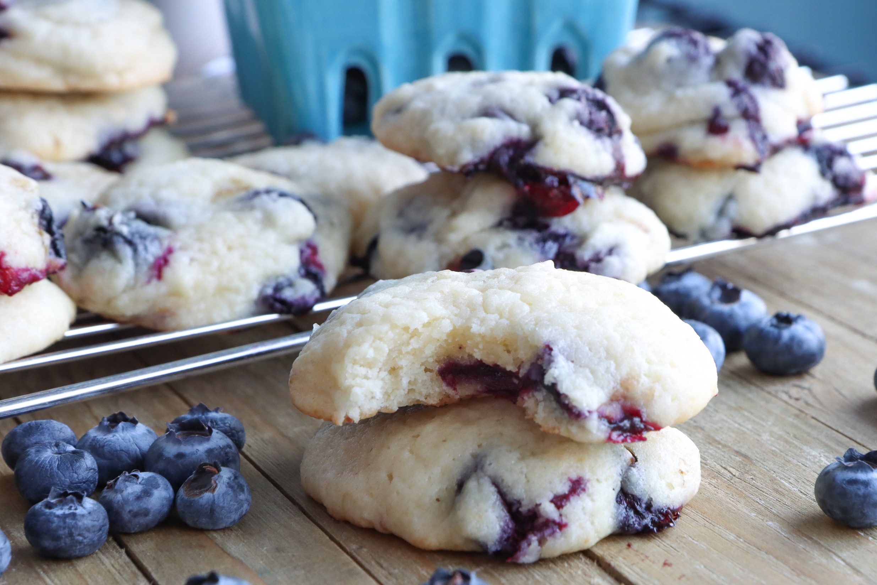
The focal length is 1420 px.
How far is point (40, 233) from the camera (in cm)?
26.8
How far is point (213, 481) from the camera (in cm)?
23.0
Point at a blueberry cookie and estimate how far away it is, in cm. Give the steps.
Pixel: (510, 353)
Endpoints: (307, 346), (714, 364)
Span in pixels = √((714 − 307)² + (364 − 346)²) = 407 px
True span ≈ 6.5 cm
Depth = focal length × true span ÷ span in pixels = 1420 × 6.5 ÷ 407 = 22.7 cm
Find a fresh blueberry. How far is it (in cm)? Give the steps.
Pixel: (189, 451)
Endpoints: (145, 460), (233, 443)
Span in pixels = √((233 − 145)² + (460 − 443)²) = 90 px
True span ≈ 1.5 cm
Depth = focal length × true span ÷ span in pixels = 1420 × 1.5 ÷ 90 = 23.7 cm
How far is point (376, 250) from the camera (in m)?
0.304
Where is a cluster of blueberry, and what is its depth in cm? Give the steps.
Pixel: (742, 324)
Endpoints: (644, 283), (821, 361)
Span in pixels = √((821 − 644)² + (361 − 283)²) = 193 px
True span ≈ 4.0 cm
Depth = focal length × true span ÷ span in pixels = 1420 × 4.0 ÷ 193 = 29.4 cm
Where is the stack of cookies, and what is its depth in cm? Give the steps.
Pixel: (504, 410)
Endpoints: (297, 406), (703, 406)
Span in pixels = 703 − 297 = 406 px
True span ≈ 6.5 cm
Depth = focal length × true span ÷ span in pixels = 1420 × 6.5 ÷ 406 = 22.7 cm
